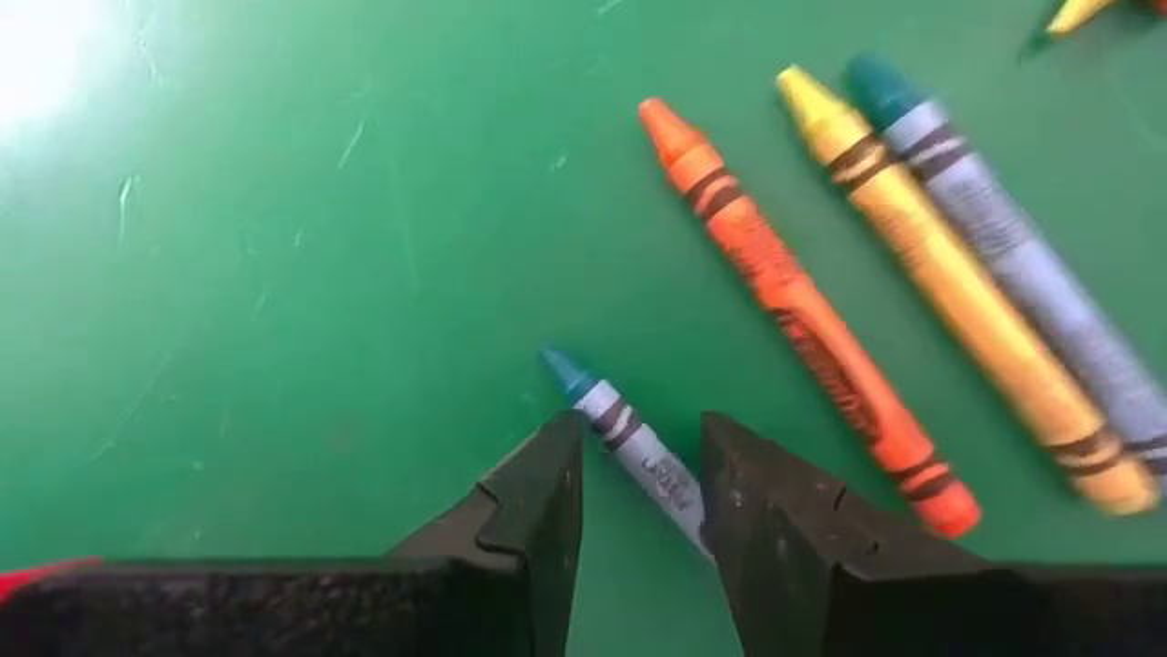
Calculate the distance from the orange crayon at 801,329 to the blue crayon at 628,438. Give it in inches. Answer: Estimated: 1.5 inches.
